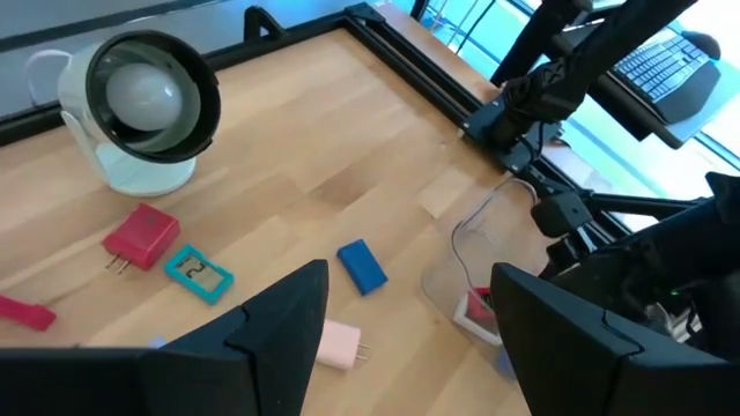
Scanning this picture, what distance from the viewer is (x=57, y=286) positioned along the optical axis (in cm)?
35.4

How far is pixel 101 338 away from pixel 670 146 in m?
0.994

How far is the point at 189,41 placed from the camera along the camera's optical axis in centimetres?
175.7

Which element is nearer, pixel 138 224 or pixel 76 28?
pixel 138 224

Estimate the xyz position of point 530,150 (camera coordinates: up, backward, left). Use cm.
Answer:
(10.6, -64.6, -27.1)

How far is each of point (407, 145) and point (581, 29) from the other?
0.586m

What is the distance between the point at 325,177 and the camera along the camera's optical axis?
51.9 cm

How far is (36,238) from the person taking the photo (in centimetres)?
36.9

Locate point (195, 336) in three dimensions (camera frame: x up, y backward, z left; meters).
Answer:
(-0.021, -0.062, 0.030)

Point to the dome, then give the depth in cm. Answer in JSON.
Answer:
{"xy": [145, 110], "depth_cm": 32.6}

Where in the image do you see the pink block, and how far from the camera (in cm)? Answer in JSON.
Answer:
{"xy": [339, 344], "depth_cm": 38.3}

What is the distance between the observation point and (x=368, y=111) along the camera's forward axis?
2.022 ft

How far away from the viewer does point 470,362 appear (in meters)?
0.444

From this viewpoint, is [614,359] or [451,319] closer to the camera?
[614,359]

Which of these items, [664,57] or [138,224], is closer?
[138,224]

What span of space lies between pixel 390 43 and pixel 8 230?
2.079ft

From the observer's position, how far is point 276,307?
0.243 ft

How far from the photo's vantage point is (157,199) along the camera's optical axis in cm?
42.9

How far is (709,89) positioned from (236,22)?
1.970m
